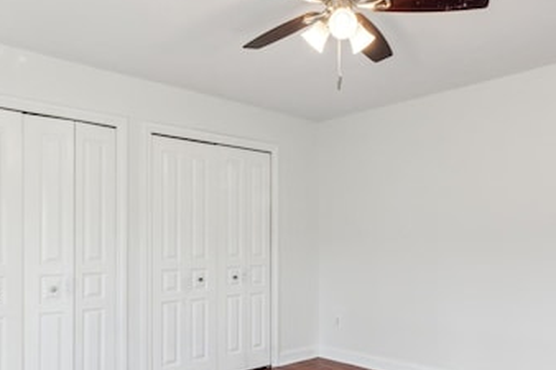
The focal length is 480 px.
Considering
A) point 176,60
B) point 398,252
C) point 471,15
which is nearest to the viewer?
point 471,15

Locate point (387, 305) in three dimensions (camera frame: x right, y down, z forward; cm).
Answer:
(111, 120, 467)

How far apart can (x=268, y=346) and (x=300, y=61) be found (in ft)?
9.45

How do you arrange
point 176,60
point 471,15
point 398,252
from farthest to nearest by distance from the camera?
point 398,252, point 176,60, point 471,15

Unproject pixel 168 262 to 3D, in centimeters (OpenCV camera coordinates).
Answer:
(-94, 69, 435)

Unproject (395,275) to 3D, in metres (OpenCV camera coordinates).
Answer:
(1.17, 0.90, 4.63)

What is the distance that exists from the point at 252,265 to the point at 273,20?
2622 mm

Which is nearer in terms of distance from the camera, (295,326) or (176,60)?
(176,60)

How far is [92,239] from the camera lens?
156 inches

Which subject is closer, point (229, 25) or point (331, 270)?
point (229, 25)

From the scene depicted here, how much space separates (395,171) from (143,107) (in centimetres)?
237

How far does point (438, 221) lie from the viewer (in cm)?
429

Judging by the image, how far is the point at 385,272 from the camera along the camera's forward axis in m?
4.72

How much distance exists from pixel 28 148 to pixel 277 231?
2368 mm

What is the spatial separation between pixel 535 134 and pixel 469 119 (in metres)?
0.60

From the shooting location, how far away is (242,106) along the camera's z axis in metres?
4.94

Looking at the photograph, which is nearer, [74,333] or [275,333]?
[74,333]

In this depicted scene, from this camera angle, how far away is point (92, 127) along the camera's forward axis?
404 centimetres

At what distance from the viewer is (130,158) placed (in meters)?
4.19

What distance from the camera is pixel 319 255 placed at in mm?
5452

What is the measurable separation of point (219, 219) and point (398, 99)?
2.07 m

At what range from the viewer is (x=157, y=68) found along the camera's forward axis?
400cm

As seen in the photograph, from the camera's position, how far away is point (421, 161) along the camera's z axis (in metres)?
4.48
